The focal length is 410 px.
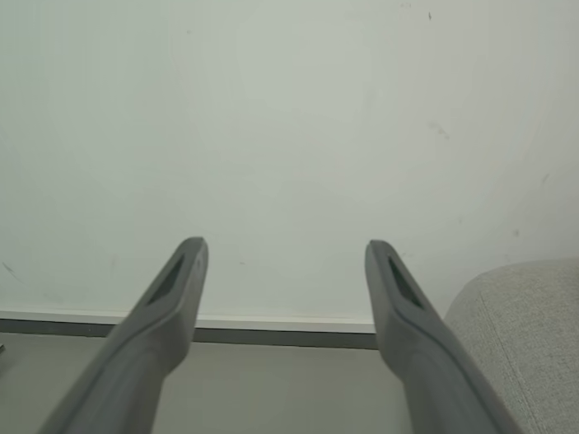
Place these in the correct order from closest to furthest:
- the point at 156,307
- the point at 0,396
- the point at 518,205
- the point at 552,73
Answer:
1. the point at 156,307
2. the point at 552,73
3. the point at 518,205
4. the point at 0,396

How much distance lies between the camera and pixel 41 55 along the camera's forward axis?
2.198ft

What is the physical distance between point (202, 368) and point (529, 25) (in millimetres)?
805

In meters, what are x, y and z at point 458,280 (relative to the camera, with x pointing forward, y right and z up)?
(0.709, 0.300, -0.113)

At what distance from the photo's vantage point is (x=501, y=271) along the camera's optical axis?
1.448 ft

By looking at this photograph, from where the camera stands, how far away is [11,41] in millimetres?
669

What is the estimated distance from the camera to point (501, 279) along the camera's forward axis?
422 millimetres

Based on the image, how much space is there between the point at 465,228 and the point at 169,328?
0.67 m

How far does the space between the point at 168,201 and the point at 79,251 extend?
0.25 metres

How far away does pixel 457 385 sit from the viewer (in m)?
0.07

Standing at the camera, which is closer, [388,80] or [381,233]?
[388,80]

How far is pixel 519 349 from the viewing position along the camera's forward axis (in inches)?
13.08

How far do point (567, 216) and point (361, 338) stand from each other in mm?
422

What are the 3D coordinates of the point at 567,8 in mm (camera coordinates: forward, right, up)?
(520, 367, 276)

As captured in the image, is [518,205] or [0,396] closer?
[518,205]

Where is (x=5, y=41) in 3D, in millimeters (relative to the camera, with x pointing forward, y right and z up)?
(669, -482, 297)

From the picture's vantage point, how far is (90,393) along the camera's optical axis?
64mm

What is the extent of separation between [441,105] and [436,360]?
59.3 cm

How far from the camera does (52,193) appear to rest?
30.68 inches

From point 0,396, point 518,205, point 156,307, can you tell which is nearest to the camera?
point 156,307

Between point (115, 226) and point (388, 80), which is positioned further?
point (115, 226)

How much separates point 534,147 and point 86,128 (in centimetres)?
73.8

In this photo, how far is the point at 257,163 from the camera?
68.4cm
